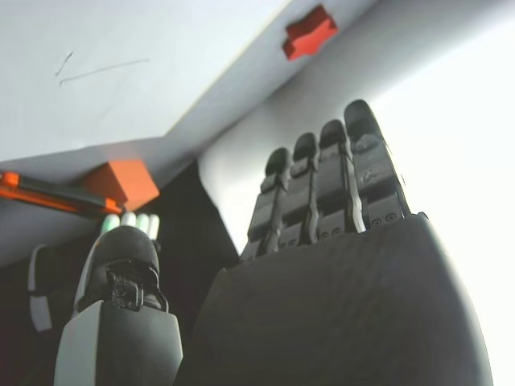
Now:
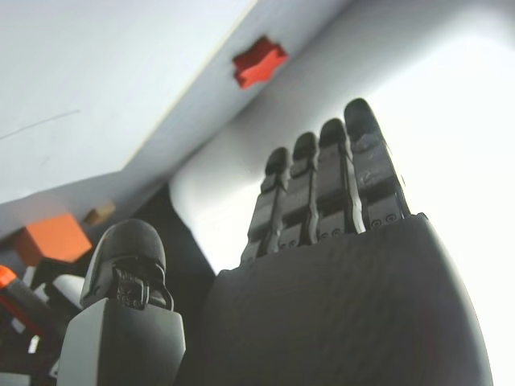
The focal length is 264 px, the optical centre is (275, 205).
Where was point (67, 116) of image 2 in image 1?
[134, 64]
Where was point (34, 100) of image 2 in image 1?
[113, 41]
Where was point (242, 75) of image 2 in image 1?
[293, 44]
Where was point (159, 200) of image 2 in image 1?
[187, 177]
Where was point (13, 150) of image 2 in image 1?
[80, 95]
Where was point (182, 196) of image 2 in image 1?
[211, 173]
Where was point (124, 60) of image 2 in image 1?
[198, 10]
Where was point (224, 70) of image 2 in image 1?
[276, 38]
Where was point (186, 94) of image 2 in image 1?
[237, 60]
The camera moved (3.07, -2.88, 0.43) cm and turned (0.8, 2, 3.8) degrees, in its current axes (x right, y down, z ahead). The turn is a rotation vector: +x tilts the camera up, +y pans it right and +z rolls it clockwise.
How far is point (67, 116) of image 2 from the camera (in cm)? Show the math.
Same point in image 1: (134, 64)
Lens distortion: small
Corrected for the turn = (134, 64) rotated by (-0.8, -2, -3.8) degrees = (114, 76)
Disparity in x = 114 − 67 = 47 px
Pixels from centre = 114 − 275 = -161 px
Depth = (focal length × move right − pixels from centre × move ahead) / disparity = (264 × 3.07 − (-161) × 0.43) / 47 = (810.48 − (-69.23)) / 47 = 879.71 / 47 = 18.7 cm
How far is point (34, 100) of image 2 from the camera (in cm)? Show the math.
Same point in image 1: (113, 41)
Lens distortion: too large to triangulate
Depth ≈ 14.9 cm
